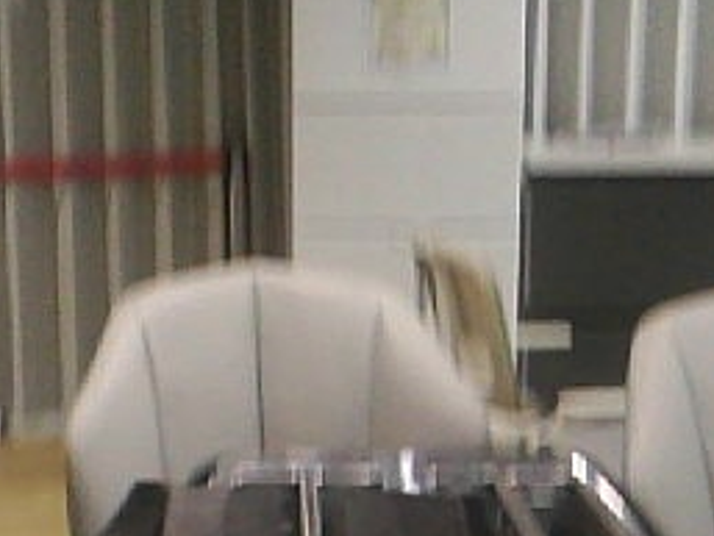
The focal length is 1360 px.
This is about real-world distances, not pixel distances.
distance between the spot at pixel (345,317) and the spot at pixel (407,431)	0.17 m.
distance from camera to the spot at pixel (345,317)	1.72 m.
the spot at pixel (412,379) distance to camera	1.67 m.
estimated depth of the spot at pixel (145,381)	1.64 m.
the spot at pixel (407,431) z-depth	1.65 m.
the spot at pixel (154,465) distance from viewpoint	1.60 m.
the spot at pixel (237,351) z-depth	1.71 m.
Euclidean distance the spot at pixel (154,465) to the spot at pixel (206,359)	0.16 m.
